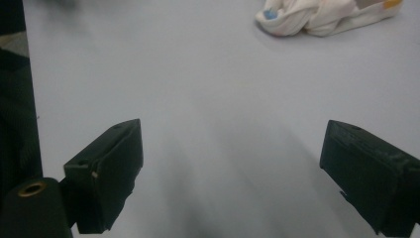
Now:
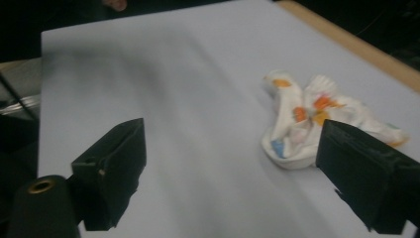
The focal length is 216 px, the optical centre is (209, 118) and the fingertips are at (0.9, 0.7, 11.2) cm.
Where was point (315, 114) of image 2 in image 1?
out of view
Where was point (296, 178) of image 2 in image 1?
[292, 44]
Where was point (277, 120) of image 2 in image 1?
out of view
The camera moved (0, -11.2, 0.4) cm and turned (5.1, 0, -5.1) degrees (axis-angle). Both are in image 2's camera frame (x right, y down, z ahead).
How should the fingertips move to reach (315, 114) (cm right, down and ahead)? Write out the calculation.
Same point in image 1: out of view, so can't triangulate
Depth: about 22.1 cm
Right of the camera = (x - centre x) * depth / focal length = (315 - 209) * 22.1 / 216 = 10.8 cm
Down from the camera = (y - centre y) * depth / focal length = (114 - 118) * 22.1 / 216 = -0.4 cm
Offset = (right, down, depth) - fingertips = (10.8, -0.4, 22.1) - (0.9, 0.7, 11.2) = (9.9, -1.1, 10.9) cm
Is that point where the fingertips would close? no
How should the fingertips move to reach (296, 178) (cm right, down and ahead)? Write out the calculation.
Same point in image 1: (292, 44)
Lens distortion: small
Without the rotation = (292, 44) rotated by (-5.1, 0, 5.1) degrees = (295, 72)
Shift in y = 72 - 178 = -106 px
Pixels from centre = 72 - 118 = -46 px
Depth = (focal length * move down - pixels from centre * move ahead) / shift = (216 * (-11.2) - (-46) * 0.4) / (-106) = (-2419.2 - (-18.4)) / (-106) = -2400.8 / (-106) = 22.6 cm
Right of the camera = (x - centre x) * depth / focal length = (296 - 209) * 22.6 / 216 = 9.1 cm
Down from the camera = (y - centre y) * depth / focal length = (178 - 118) * 22.6 / 216 = 6.3 cm
Offset = (right, down, depth) - fingertips = (9.1, 6.3, 22.6) - (0.9, 0.7, 11.2) = (8.2, 5.6, 11.4) cm
Is that point where the fingertips would close? no
